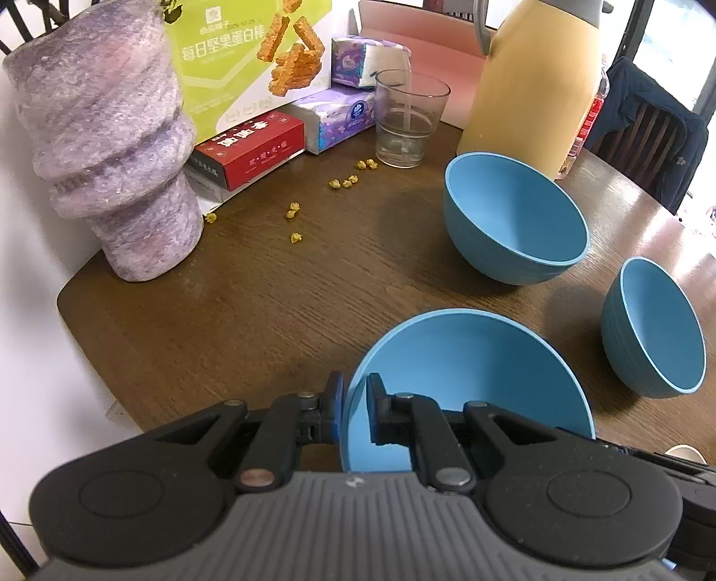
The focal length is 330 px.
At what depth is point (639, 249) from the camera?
1.223ft

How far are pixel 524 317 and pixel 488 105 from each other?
244 mm

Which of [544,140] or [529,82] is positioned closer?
[529,82]

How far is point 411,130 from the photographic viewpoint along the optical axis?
1.107 feet

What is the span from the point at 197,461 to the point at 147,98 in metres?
0.213

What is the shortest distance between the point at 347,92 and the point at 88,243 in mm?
355

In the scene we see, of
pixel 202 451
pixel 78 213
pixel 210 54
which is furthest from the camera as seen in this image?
pixel 210 54

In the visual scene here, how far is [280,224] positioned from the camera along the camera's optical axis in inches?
12.65

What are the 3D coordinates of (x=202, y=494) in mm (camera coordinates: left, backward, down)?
(29, -50, 37)

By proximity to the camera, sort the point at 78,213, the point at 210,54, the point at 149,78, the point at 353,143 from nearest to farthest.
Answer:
the point at 149,78 < the point at 78,213 < the point at 210,54 < the point at 353,143

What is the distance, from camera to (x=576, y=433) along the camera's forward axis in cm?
14.9

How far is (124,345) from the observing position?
23.8cm

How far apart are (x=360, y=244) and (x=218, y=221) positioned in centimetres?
15.0

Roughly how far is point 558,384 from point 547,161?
291mm

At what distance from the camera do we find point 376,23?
1.370 ft

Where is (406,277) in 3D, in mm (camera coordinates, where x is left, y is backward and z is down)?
(-44, -299, -20)

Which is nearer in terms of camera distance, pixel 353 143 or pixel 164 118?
pixel 164 118

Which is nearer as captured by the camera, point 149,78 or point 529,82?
point 149,78

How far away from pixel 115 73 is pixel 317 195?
9.74 inches

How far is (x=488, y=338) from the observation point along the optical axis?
0.636 ft

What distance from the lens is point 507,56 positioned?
0.260 meters

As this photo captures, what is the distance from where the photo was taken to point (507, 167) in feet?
1.023

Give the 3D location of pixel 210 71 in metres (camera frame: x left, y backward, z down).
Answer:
(0.139, -0.240, -0.216)
